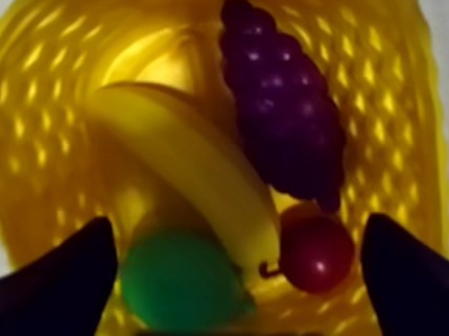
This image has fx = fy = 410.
I'm curious how long the grapes is.
Answer:
About 10.4 centimetres.
7 centimetres wide hole, the grapes pass or not
Answer:
Yes.
Range to the yellow basket?
Answer:
About 14.7 centimetres.
